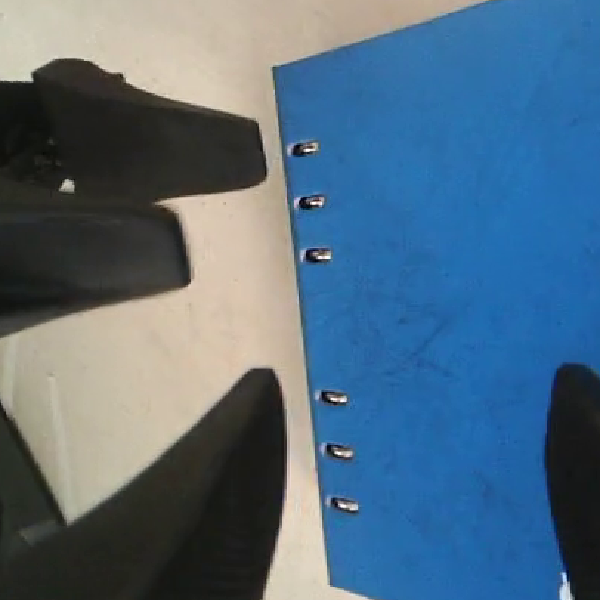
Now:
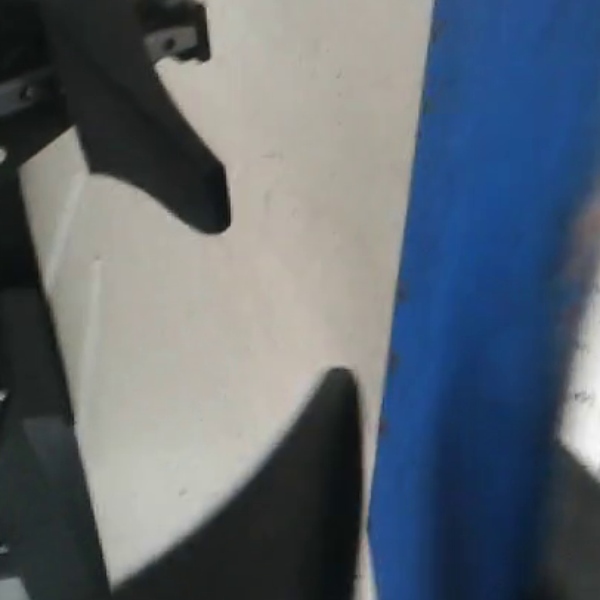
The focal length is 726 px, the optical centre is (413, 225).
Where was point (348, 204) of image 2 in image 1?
[253, 305]
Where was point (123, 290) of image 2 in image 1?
[82, 399]
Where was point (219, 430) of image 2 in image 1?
hidden
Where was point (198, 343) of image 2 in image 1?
[159, 434]
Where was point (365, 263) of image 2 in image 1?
[277, 350]
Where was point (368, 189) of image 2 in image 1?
[266, 292]
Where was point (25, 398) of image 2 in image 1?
[15, 513]
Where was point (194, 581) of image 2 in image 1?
on the gripper
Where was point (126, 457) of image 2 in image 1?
hidden
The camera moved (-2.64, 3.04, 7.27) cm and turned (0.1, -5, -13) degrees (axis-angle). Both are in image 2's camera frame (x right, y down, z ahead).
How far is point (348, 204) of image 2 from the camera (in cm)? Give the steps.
Match in image 1: (253, 305)
Lens distortion: small
Corrected for the turn = (253, 305) rotated by (-0.1, 5, 13) degrees = (304, 275)
Disparity in y = 275 − 204 = 71 px
Pixels from centre = 275 − 225 = 50 px
Depth = (focal length × move down − pixels from centre × move ahead) / disparity = (726 × 3.04 − 50 × 7.27) / 71 = (2207.04 − 363.5) / 71 = 1843.54 / 71 = 26.0 cm
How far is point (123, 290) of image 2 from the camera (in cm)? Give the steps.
Match in image 1: (82, 399)
Lens distortion: small
Corrected for the turn = (82, 399) rotated by (-0.1, 5, 13) degrees = (126, 325)
Disparity in y = 325 − 290 = 35 px
Pixels from centre = 325 − 225 = 100 px
Depth = (focal length × move down − pixels from centre × move ahead) / disparity = (726 × 3.04 − 100 × 7.27) / 35 = (2207.04 − 727) / 35 = 1480.04 / 35 = 42.3 cm
